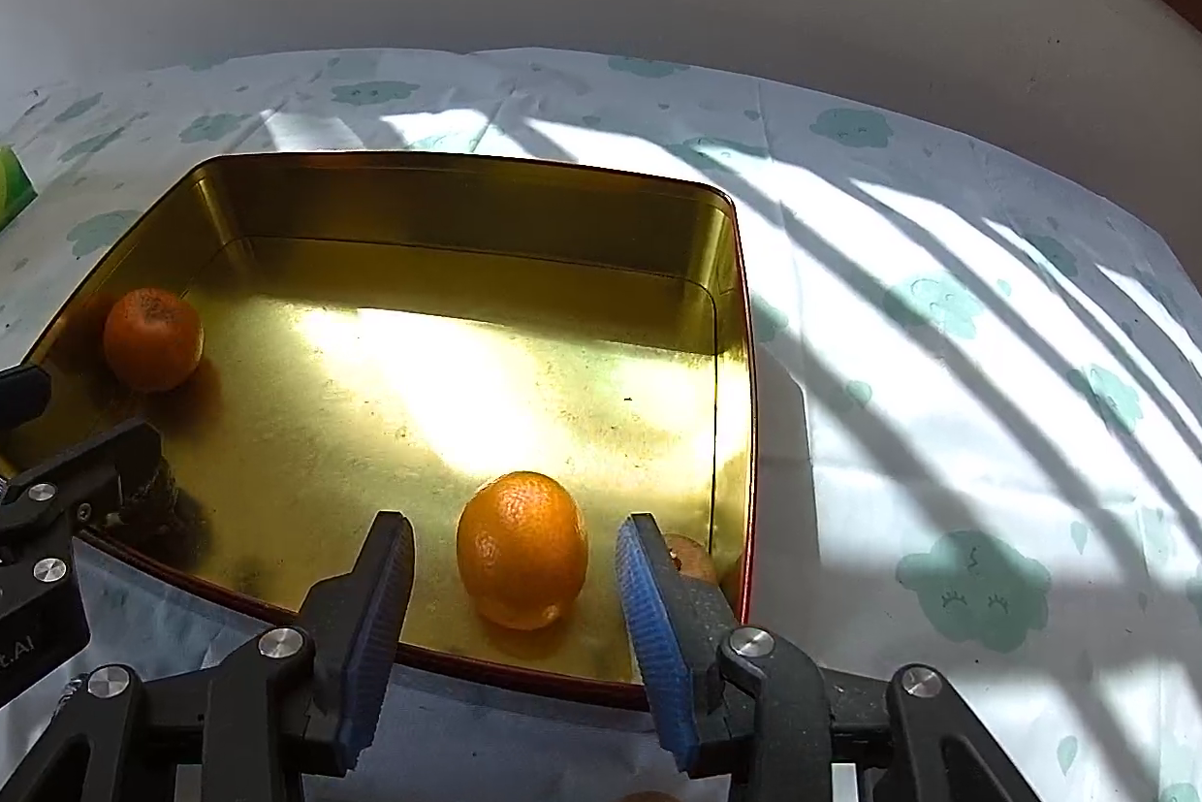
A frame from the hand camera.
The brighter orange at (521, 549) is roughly 33 millimeters across.
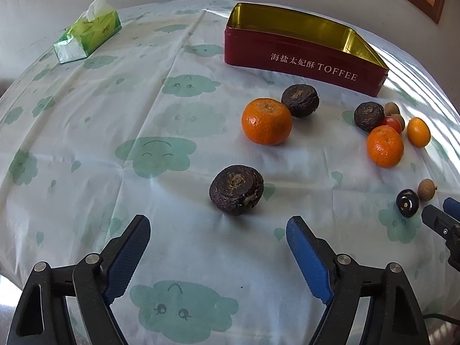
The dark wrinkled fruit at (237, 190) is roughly 33 millimeters across.
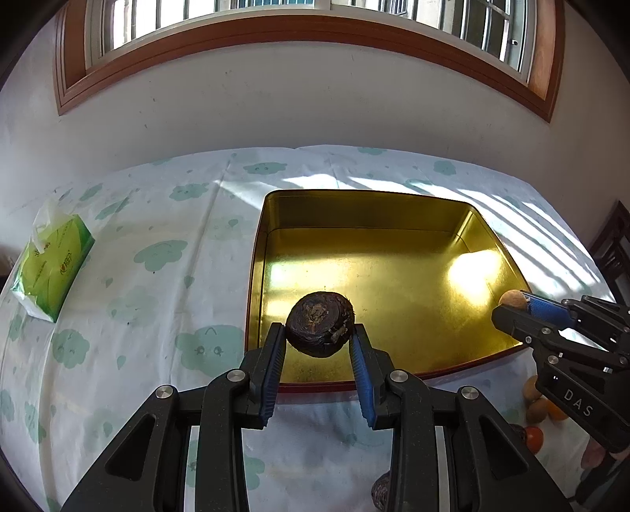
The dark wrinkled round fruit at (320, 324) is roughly 32 millimeters across.
